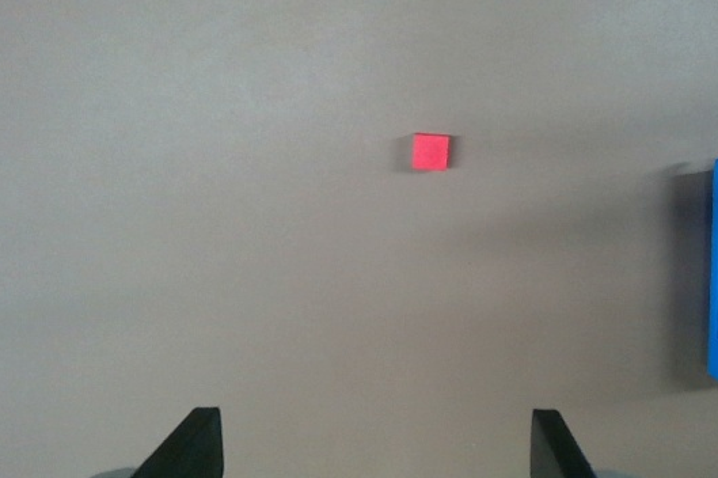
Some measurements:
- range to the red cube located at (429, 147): 539 millimetres
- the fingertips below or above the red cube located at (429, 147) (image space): below
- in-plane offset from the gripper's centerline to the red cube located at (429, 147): 28 millimetres to the right, 128 millimetres up
